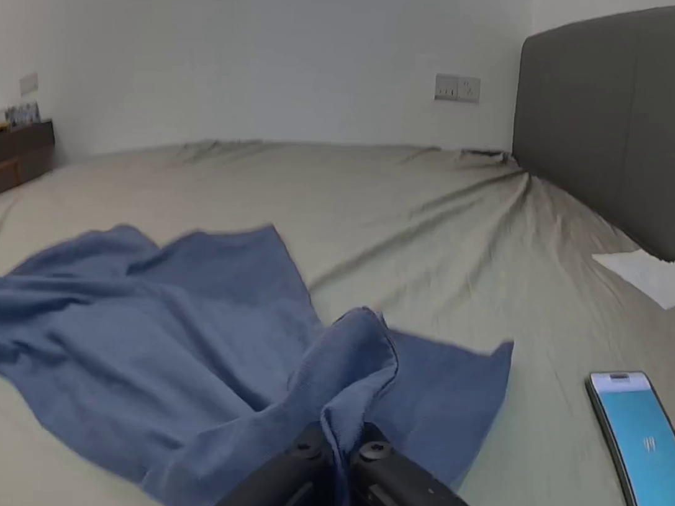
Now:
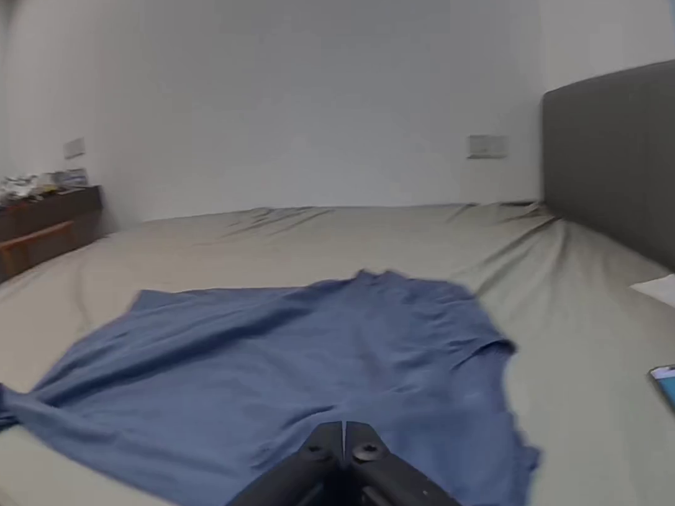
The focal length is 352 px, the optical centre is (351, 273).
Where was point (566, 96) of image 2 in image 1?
[549, 39]
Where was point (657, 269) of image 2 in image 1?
[627, 241]
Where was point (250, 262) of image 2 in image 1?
[166, 198]
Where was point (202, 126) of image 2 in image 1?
[153, 56]
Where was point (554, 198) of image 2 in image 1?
[524, 150]
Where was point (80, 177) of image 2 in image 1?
[32, 112]
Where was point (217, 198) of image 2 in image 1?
[165, 131]
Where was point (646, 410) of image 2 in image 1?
[571, 436]
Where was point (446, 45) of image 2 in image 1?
out of view
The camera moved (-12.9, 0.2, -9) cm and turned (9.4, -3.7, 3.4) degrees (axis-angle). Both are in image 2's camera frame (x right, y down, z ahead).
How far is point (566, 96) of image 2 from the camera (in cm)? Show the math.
Same point in image 1: (549, 39)
Lens distortion: too large to triangulate
Estimated depth ≈ 101.4 cm
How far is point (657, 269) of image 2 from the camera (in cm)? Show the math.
Same point in image 1: (627, 241)
Lens distortion: too large to triangulate
Estimated depth ≈ 62.4 cm
